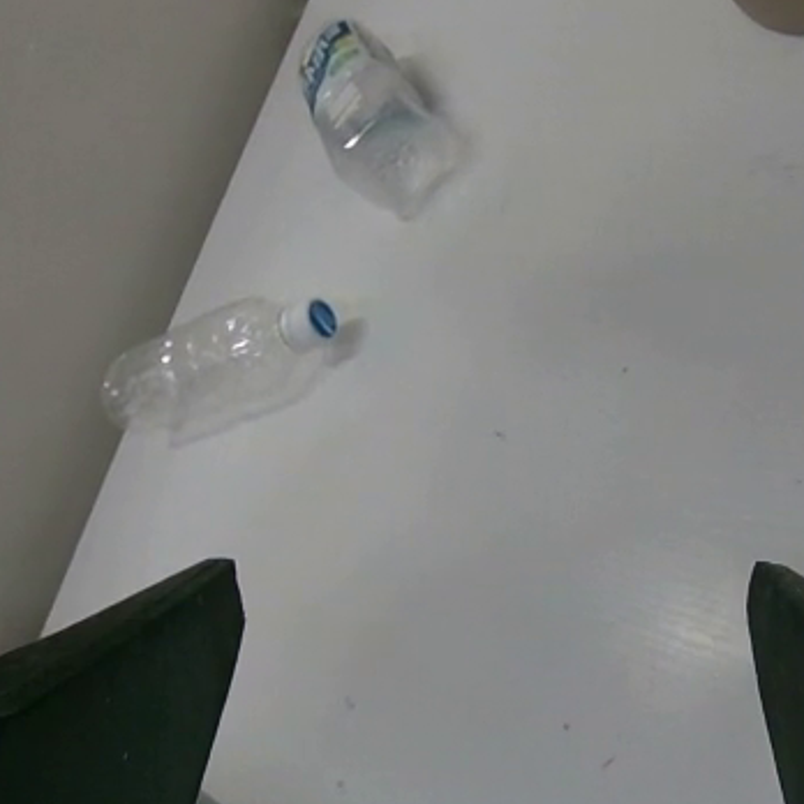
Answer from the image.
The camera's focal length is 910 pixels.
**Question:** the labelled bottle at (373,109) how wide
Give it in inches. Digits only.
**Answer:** 3.1

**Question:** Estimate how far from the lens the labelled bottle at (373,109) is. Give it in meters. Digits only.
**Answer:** 0.582

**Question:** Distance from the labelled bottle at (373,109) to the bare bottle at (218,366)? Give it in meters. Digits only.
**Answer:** 0.200

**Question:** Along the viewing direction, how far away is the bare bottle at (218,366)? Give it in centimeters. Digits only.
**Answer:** 61.9

